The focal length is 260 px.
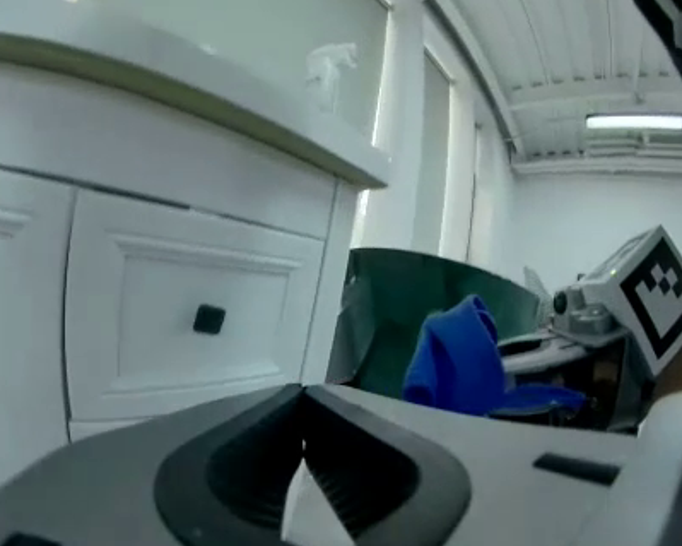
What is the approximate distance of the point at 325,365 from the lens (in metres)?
0.404

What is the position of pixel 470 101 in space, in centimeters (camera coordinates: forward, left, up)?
(248.0, -150.7, 188.4)

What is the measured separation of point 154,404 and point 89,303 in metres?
0.127

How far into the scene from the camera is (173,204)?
21.2 cm

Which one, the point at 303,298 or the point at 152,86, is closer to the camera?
the point at 152,86

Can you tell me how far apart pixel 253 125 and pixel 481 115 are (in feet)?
12.235

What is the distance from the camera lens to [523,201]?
345.3 centimetres

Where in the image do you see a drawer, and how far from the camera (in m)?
(188, 362), 0.245 m

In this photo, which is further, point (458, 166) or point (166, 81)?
point (458, 166)

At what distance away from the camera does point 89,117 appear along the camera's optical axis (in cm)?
14.0

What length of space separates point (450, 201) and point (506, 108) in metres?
1.896

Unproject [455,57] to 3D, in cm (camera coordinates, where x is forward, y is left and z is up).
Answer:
(218.3, -128.2, 223.9)

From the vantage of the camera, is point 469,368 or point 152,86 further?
point 152,86

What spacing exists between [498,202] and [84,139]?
3774 mm

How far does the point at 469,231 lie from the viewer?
2.923 metres

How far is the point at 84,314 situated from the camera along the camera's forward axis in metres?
0.160

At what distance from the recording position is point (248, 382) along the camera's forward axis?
0.990 ft

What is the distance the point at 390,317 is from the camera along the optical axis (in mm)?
756
